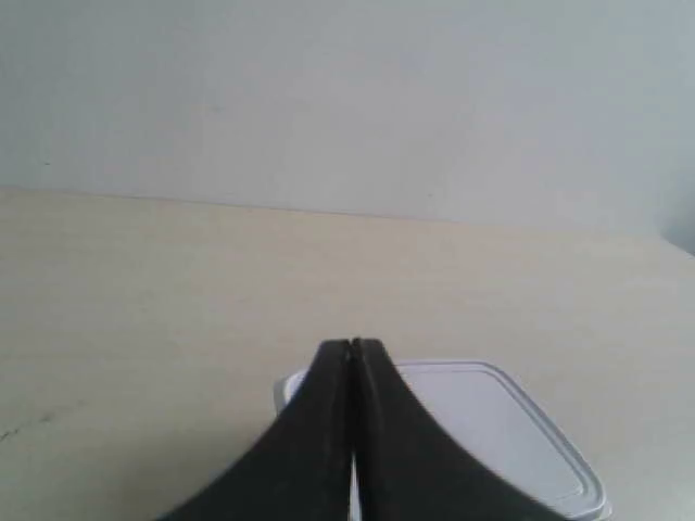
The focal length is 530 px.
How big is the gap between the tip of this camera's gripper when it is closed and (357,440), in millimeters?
23

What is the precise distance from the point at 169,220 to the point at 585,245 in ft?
2.20

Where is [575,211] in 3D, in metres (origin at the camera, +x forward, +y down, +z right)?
(0.900, -0.042, 0.384)

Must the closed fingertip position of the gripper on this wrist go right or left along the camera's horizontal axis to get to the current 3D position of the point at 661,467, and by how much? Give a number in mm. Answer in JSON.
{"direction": "right", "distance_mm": 262}

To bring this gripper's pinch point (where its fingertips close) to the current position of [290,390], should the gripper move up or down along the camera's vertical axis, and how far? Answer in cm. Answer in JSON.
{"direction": "down", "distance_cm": 6.0}

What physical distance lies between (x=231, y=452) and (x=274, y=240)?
30.6 centimetres

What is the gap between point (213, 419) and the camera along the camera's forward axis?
36.8 centimetres

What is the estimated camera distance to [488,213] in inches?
33.22

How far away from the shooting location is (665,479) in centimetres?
43.7

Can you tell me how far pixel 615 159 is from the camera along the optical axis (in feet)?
2.83

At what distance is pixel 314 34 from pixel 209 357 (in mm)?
385

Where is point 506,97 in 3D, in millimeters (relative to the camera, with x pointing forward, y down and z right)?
(738, -191, 221)

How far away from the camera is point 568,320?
64.2 cm

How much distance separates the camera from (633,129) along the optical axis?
84.3 cm

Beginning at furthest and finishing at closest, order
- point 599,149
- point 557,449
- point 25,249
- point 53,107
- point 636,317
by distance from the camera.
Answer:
point 599,149 > point 636,317 > point 53,107 > point 25,249 > point 557,449

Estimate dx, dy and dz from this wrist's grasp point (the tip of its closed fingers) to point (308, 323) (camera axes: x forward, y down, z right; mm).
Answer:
(375, 49, -36)

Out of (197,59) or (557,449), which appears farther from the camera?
(197,59)

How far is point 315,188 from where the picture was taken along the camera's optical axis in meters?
0.72

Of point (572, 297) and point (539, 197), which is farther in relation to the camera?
point (539, 197)

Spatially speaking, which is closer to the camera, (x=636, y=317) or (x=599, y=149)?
(x=636, y=317)

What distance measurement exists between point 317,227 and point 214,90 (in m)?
0.21

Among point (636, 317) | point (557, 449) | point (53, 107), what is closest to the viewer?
point (557, 449)

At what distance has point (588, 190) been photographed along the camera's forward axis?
2.899 feet

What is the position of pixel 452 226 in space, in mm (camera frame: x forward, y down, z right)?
(820, -16, 164)

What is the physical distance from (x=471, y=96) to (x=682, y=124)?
400mm

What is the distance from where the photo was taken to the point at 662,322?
706 millimetres

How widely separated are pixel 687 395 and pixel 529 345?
0.17 m
